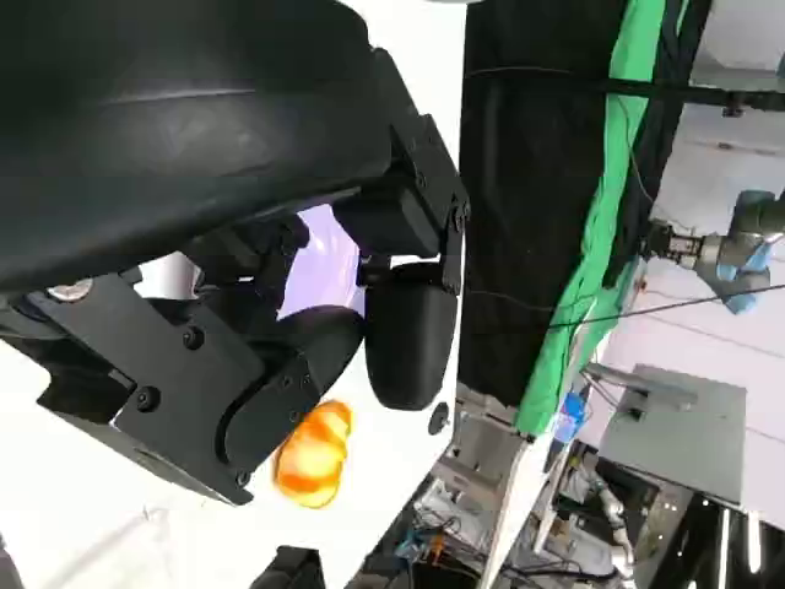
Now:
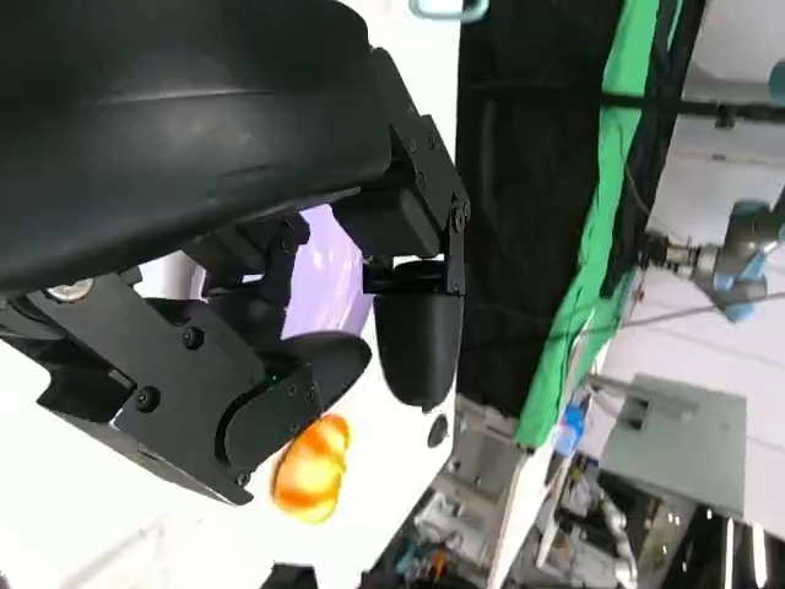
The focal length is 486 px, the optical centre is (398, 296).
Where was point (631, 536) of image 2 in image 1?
[627, 523]
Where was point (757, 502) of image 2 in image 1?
[754, 492]
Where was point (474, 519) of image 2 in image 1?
[472, 505]
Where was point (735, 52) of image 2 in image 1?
[745, 38]
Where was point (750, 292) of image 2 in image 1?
[753, 283]
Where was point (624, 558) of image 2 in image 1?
[621, 545]
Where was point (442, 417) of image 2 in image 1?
[442, 405]
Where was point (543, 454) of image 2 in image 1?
[543, 442]
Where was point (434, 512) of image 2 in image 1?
[434, 498]
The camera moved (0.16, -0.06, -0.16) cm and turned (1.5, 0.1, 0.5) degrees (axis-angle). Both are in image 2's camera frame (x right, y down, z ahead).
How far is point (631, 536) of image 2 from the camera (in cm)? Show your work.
In image 1: (627, 523)
Lens distortion: small
Without the rotation = (627, 523) rotated by (-1.5, -0.1, -0.5) degrees = (631, 536)
Parallax in x = 631 - 631 = 0 px, too small to triangulate
Depth by eye ≈ 207.4 cm
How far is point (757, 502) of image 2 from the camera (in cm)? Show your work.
In image 1: (754, 492)
Lens distortion: small
Without the rotation = (754, 492) rotated by (-1.5, -0.1, -0.5) degrees = (758, 504)
Parallax in y = 504 - 502 = 2 px, too small to triangulate
Depth by eye ≈ 173.6 cm
